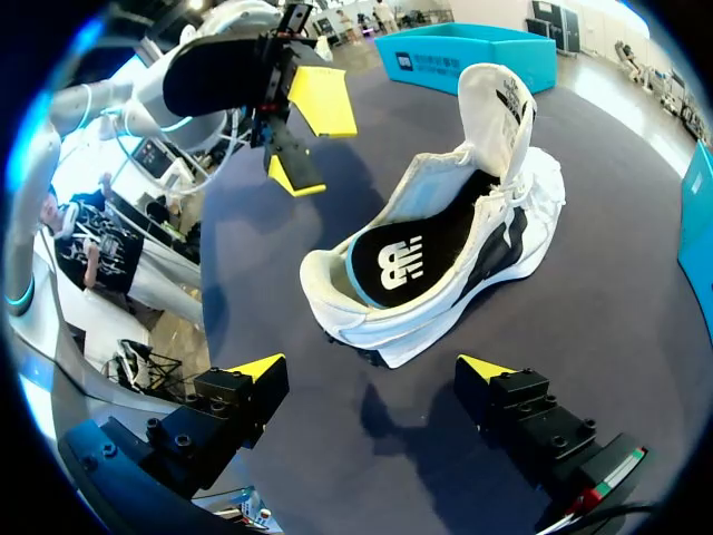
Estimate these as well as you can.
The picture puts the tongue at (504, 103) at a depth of 98mm.
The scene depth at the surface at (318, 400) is 210mm.
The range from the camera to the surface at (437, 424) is 167mm.
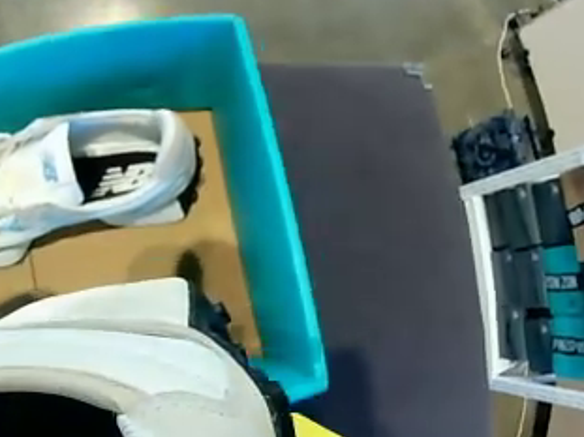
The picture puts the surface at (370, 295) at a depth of 442mm.
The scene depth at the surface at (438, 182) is 509mm.
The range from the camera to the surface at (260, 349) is 380mm.
